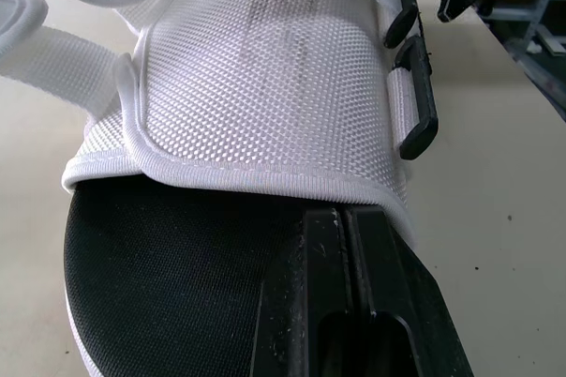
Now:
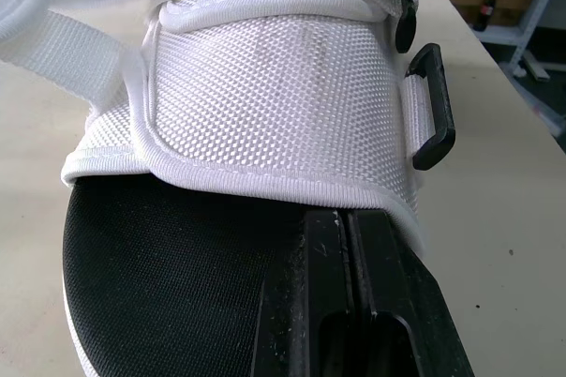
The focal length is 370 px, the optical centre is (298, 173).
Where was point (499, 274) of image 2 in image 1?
[503, 257]
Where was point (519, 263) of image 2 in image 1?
[524, 246]
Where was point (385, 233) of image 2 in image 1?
on the gripper
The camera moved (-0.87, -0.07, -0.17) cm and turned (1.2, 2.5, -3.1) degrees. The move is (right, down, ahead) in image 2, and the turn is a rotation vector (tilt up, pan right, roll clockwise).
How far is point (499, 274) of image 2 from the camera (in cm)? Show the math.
Same point in image 1: (503, 257)
Lens distortion: small
Without the rotation = (503, 257) rotated by (-1.2, -2.5, 3.1) degrees = (478, 274)
Shift in x = 478 - 499 = -21 px
Pixels from centre = 478 - 298 = 180 px
Depth = (focal length * move right - pixels from centre * move ahead) / shift = (370 * (-0.87) - 180 * (-0.17)) / (-21) = (-321.9 - (-30.6)) / (-21) = -291.3 / (-21) = 13.9 cm
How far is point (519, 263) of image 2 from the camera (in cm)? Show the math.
Same point in image 1: (524, 246)
Lens distortion: small
Without the rotation = (524, 246) rotated by (-1.2, -2.5, 3.1) degrees = (499, 264)
Shift in x = 499 - 519 = -20 px
Pixels from centre = 499 - 298 = 201 px
Depth = (focal length * move right - pixels from centre * move ahead) / shift = (370 * (-0.87) - 201 * (-0.17)) / (-20) = (-321.9 - (-34.17)) / (-20) = -287.73 / (-20) = 14.4 cm
